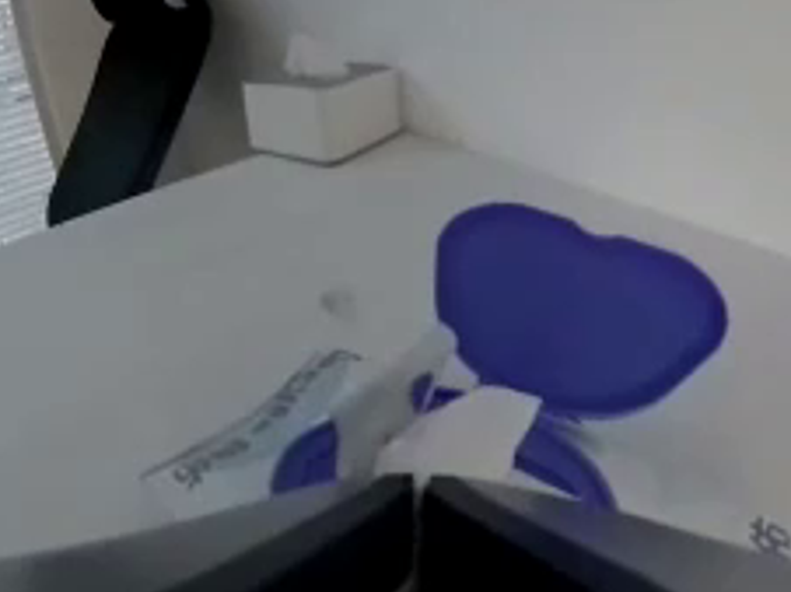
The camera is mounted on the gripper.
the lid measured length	10 centimetres
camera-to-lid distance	19 centimetres
